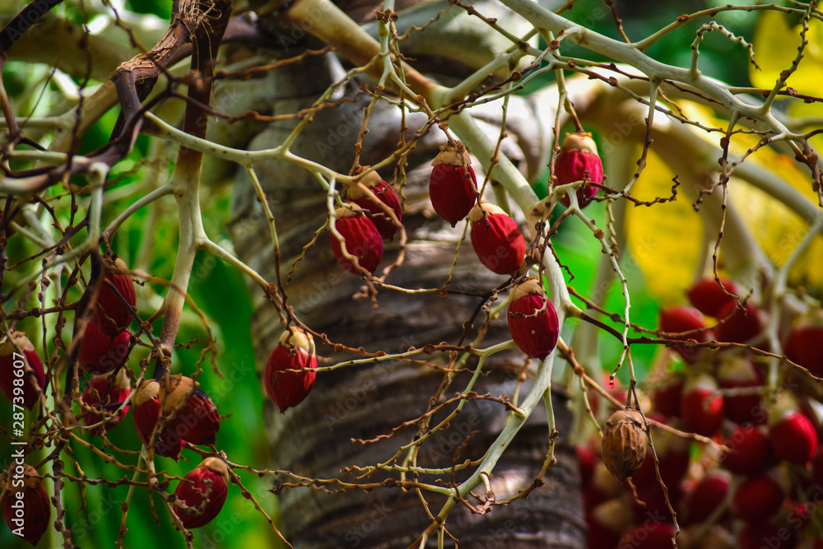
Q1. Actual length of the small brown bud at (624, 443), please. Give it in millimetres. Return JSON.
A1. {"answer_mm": 31}

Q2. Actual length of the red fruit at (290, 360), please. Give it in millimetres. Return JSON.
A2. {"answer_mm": 40}

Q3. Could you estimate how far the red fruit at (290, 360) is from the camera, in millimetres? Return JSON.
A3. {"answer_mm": 510}

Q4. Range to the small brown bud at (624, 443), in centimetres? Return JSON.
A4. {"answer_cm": 46.5}

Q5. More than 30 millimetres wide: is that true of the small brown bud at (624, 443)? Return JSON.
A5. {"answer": false}

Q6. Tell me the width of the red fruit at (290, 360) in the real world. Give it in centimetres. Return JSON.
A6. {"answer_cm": 2.4}

